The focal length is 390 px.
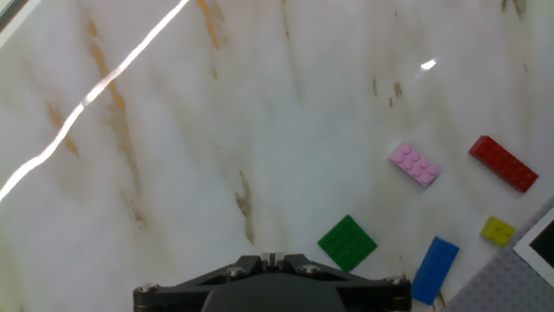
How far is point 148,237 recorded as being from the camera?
0.987ft

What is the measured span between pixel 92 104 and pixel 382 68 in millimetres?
220

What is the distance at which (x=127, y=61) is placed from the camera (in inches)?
11.62

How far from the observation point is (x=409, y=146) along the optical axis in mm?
284

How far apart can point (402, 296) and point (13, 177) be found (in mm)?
301

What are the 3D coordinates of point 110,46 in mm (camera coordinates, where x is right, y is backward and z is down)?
(-127, -295, -80)

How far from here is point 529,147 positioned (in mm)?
292

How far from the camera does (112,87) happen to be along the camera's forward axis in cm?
29.6

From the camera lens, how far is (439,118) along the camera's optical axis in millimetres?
293

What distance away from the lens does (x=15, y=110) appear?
29.8cm

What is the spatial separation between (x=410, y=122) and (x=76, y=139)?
253mm

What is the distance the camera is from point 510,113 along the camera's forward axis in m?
0.291

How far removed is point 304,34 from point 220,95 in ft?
0.255

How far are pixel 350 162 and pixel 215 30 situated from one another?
0.464 ft

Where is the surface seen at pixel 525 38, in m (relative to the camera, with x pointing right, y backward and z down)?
(0.181, -0.289, -0.084)

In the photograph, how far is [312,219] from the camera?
0.298 m

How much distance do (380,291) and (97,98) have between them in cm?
25.7

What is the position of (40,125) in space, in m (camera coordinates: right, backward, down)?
(-0.182, -0.299, -0.021)
